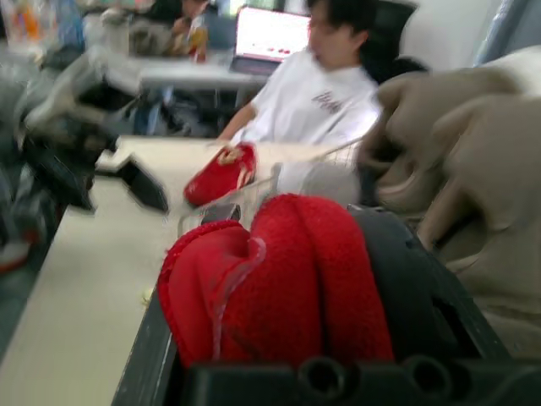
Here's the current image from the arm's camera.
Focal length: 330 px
- which farther the white T-shirt at pixel (x=325, y=101) vs pixel (x=105, y=136): white T-shirt at pixel (x=325, y=101)
- closer to camera (pixel (x=28, y=370) vs pixel (x=282, y=109)): pixel (x=28, y=370)
- est. distance the white T-shirt at pixel (x=325, y=101) to pixel (x=330, y=57) (centimetres): 12.2
- range to pixel (x=216, y=174) (centimetres): 48.2
- farther from viewpoint pixel (x=244, y=156) vs pixel (x=330, y=57): pixel (x=330, y=57)
- real distance pixel (x=73, y=293) to pixel (x=105, y=136) (centimetres): 17.0
- distance from camera to pixel (x=73, y=293) (centimetres): 32.9
